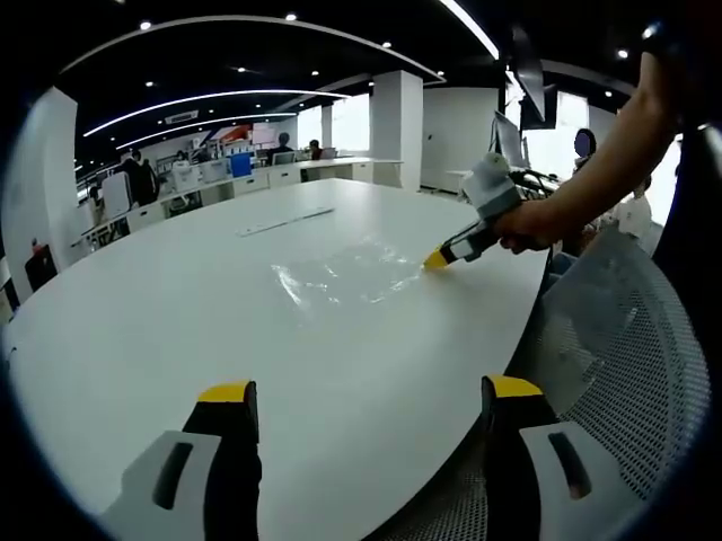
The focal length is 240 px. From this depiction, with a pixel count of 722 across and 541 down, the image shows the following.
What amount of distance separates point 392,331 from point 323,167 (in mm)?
2813

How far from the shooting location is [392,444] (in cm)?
14.9

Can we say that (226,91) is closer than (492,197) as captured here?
No

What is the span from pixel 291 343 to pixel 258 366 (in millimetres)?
47

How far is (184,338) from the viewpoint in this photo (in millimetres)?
231

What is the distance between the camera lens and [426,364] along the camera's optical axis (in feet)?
0.730

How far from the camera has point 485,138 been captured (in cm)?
368.9

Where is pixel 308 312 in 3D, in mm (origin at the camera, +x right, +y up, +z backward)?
(-76, -52, -293)

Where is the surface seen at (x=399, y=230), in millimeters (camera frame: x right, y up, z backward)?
(75, 97, -558)

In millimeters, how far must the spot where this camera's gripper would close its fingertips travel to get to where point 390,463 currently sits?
95

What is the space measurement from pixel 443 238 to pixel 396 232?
0.111m

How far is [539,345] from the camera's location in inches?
9.10

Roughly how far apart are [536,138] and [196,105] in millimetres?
6177

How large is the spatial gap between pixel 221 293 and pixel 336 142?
6.424 meters

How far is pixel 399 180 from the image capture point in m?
4.176

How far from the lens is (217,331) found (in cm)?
24.9

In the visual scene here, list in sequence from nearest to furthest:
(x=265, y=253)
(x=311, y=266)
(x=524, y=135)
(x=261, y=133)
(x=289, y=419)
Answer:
1. (x=289, y=419)
2. (x=311, y=266)
3. (x=265, y=253)
4. (x=524, y=135)
5. (x=261, y=133)

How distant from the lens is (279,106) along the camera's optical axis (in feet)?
17.307

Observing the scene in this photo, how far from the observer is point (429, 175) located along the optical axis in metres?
4.875

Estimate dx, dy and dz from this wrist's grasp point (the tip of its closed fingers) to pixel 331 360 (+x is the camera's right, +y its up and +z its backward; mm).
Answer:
(-35, -39, -103)

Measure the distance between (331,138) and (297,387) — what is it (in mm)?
6751

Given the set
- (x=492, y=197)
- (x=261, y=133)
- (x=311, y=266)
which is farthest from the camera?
(x=261, y=133)

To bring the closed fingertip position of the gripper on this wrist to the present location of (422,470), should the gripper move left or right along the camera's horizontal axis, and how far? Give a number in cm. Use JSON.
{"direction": "right", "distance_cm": 4.2}

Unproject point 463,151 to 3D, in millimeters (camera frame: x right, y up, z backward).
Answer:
(1913, 2422, -4120)

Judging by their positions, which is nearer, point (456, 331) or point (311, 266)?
point (456, 331)

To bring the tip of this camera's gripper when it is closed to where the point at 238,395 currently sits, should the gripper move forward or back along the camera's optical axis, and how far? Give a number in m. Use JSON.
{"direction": "back", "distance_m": 0.041}

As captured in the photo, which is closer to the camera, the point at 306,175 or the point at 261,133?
the point at 306,175
